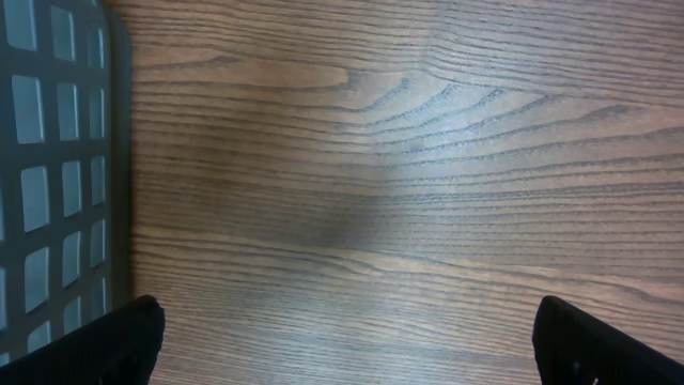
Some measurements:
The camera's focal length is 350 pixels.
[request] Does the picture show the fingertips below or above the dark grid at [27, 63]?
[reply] The fingertips appear below the dark grid at [27, 63] in the picture.
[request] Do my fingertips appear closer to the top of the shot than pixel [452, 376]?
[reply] Yes.
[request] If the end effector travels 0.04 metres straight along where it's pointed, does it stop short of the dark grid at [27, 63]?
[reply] Yes.
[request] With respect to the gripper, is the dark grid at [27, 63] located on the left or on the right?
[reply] It's left for the dark grid at [27, 63].
